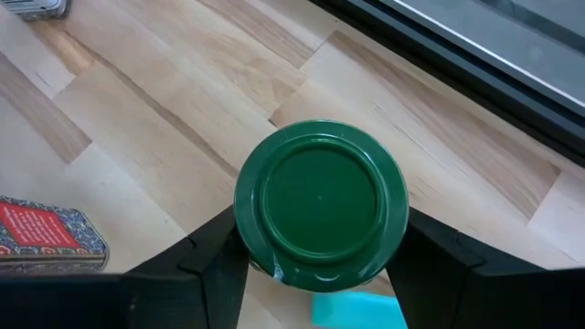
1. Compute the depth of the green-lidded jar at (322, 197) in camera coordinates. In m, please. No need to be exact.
0.07
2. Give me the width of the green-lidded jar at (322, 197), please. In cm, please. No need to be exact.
4
